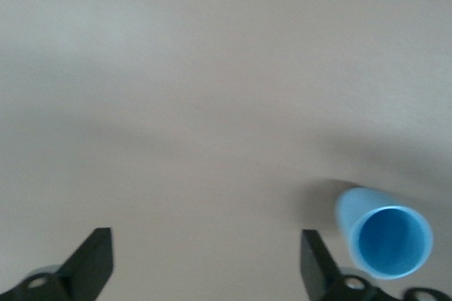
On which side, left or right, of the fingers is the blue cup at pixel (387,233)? right
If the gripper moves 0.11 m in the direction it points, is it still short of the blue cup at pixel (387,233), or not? yes
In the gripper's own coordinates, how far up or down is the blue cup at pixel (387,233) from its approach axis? down by 0.083 m
